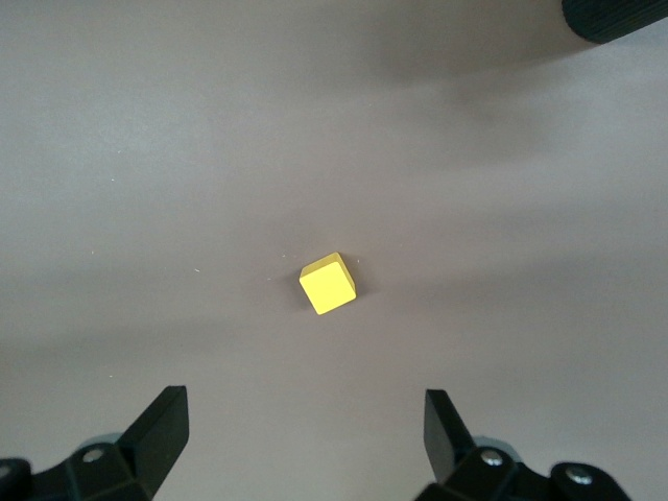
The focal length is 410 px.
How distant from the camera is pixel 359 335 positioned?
1.708 ft

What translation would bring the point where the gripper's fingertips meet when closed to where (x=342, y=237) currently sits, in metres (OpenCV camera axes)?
(0.018, -0.078, 0.328)

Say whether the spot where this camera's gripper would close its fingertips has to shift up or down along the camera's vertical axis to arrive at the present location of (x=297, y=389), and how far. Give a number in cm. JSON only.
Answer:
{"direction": "down", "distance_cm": 12.4}

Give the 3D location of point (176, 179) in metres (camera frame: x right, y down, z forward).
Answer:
(-0.189, -0.087, 0.477)

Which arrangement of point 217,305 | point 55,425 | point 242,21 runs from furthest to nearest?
point 55,425, point 217,305, point 242,21

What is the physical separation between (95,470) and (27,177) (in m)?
0.507

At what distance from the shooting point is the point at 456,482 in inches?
3.77

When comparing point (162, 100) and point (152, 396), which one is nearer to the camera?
point (162, 100)

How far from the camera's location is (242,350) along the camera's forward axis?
52.6 cm

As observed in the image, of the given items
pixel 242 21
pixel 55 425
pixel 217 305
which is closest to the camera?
pixel 242 21

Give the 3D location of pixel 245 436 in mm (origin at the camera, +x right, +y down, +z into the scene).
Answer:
(-126, 256, 557)

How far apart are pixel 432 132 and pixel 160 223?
13.45 inches

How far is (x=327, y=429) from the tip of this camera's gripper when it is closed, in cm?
43.1

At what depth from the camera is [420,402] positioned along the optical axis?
0.543 meters

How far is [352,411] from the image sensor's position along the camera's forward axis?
1.794 feet

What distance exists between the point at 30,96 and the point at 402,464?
65.9 cm

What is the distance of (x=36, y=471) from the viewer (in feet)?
1.871

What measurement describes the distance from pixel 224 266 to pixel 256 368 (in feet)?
0.471

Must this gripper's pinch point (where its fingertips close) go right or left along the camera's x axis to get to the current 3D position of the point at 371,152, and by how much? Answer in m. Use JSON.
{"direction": "right", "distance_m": 0.051}

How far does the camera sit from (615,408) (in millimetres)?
543

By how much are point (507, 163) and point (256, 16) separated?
328mm

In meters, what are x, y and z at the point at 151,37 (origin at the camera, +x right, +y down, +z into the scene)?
(-0.204, -0.238, 0.441)

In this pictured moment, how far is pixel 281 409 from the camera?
0.547m

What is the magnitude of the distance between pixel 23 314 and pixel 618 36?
77.1 centimetres

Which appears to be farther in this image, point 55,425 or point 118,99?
point 55,425

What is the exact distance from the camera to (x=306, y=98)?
45.5 centimetres

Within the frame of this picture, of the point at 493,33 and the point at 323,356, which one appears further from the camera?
the point at 323,356
